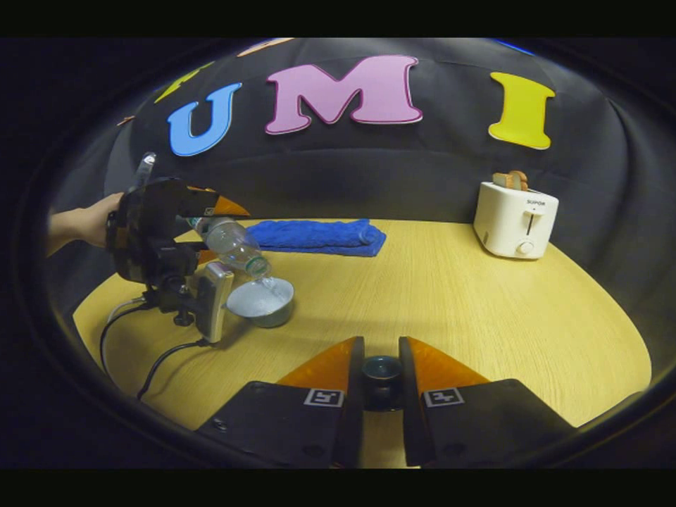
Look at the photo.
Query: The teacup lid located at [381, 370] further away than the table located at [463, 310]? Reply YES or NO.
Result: NO
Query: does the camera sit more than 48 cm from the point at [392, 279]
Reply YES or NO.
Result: NO
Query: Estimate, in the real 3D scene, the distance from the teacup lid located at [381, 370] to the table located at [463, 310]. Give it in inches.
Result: distance from the teacup lid located at [381, 370] to the table located at [463, 310] is roughly 6.8 in
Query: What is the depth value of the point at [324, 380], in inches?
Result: The range from the camera to the point at [324, 380] is 3.3 in.
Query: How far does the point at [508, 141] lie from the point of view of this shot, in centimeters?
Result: Relative to the camera, the point at [508, 141] sits at a depth of 29.4 cm.
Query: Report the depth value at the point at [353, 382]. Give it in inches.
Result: The range from the camera to the point at [353, 382] is 3.2 in.
